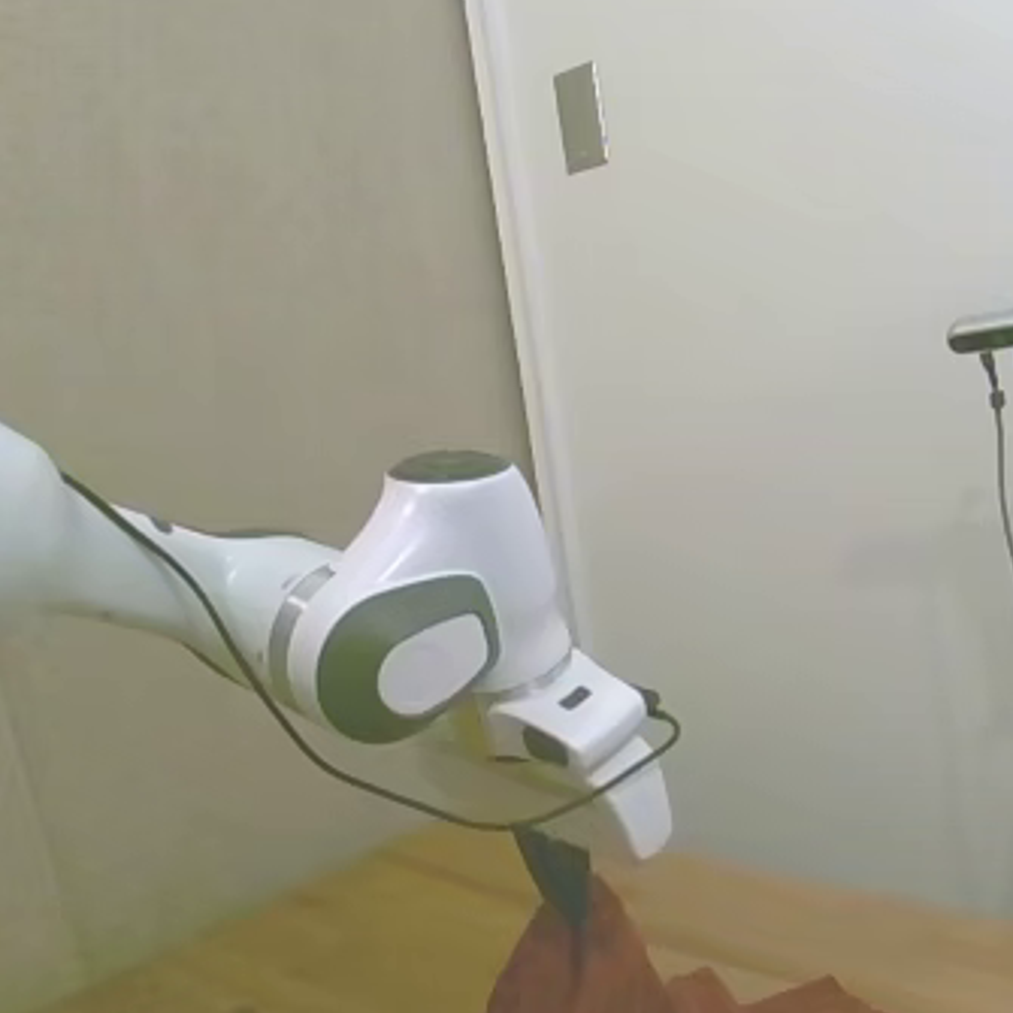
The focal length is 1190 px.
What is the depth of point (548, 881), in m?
0.826
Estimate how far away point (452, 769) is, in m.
0.814
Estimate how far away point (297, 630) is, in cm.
62.2
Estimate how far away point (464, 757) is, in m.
0.798
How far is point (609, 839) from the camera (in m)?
0.737
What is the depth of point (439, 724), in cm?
79.2
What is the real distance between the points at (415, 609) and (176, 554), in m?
0.142
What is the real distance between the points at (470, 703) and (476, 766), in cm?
9.5
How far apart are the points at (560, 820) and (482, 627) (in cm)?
16.6
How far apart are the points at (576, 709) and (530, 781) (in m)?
0.079
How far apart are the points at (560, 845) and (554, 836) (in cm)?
0.7
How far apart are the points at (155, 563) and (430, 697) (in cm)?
16.4
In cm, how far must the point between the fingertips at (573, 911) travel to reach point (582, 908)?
1.1
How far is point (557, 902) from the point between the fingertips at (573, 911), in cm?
2.0
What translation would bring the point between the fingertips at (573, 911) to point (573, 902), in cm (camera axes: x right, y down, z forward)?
0.1, -1.1, -2.2
